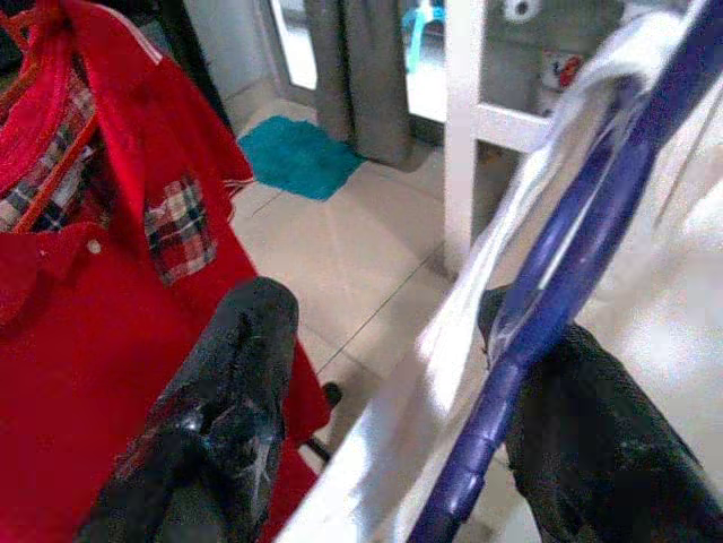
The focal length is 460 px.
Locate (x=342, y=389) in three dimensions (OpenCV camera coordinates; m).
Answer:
(-0.035, 0.255, 0.926)

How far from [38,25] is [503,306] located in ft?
1.230

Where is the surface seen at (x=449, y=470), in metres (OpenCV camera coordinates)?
(0.014, 0.033, 0.072)

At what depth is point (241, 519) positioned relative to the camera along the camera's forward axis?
0.063 metres

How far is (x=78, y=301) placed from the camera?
0.302m

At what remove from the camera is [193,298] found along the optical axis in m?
0.439

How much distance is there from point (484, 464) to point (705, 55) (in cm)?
6.9

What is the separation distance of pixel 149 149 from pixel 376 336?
0.688 m

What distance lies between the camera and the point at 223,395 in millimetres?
64

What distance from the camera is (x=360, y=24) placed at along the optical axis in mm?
1024

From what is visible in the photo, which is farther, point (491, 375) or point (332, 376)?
point (332, 376)

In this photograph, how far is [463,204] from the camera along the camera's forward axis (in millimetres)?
844

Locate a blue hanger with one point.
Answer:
[564,295]

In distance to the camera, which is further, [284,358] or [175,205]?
[175,205]

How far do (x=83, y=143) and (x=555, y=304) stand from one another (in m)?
0.354

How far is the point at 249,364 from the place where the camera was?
7.1cm

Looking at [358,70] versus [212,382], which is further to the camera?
[358,70]

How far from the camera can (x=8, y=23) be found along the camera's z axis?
286 millimetres
